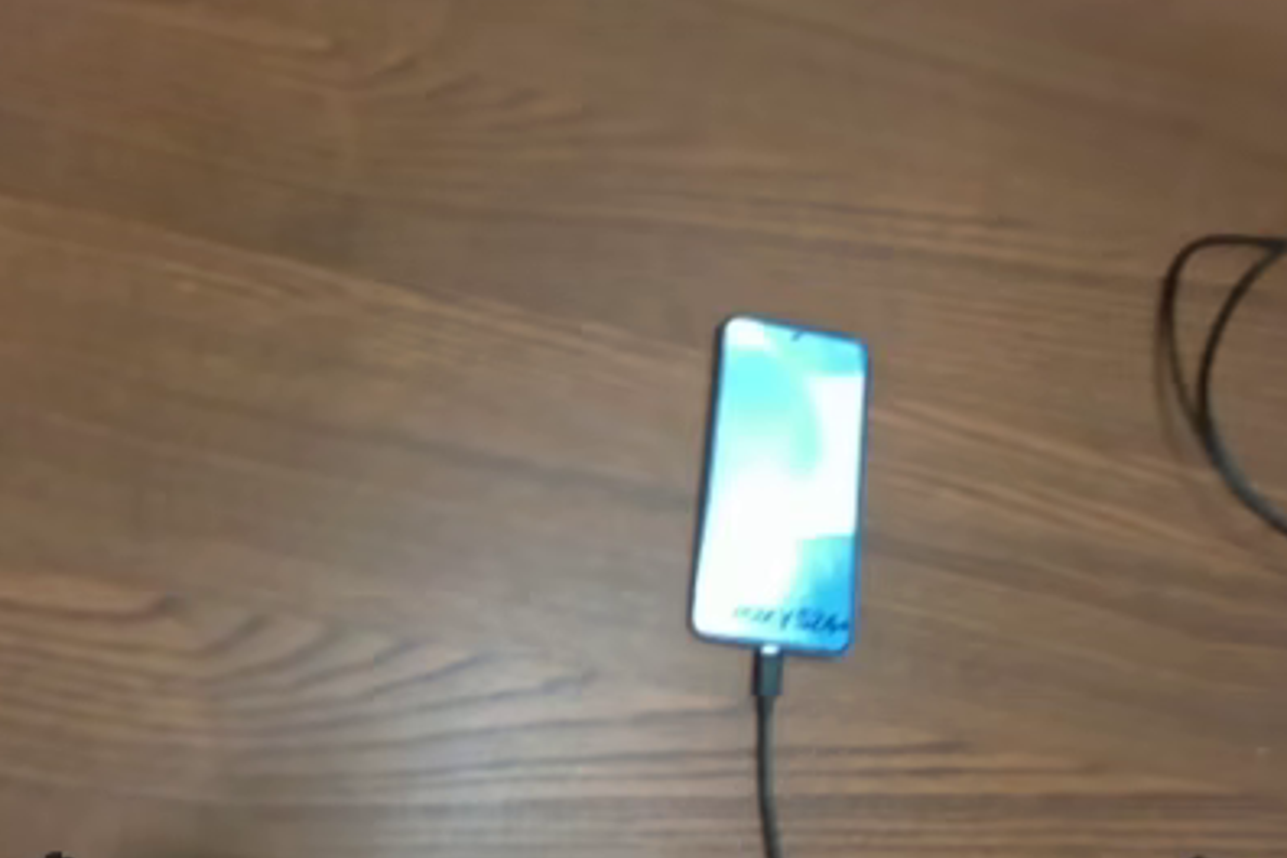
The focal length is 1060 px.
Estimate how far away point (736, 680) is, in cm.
47.6
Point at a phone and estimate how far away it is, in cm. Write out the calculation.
Pixel: (771, 580)
Opposite edges: (770, 644), (796, 327)
Apparent size = √((796 − 770)² + (644 − 327)²) = 318 px
Real size ≈ 15.6 cm
Distance from the camera = focal length × real size ÷ apparent size = 1060 × 15.6 ÷ 318 = 52.0 cm
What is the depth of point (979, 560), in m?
0.515
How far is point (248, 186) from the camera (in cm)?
48.3
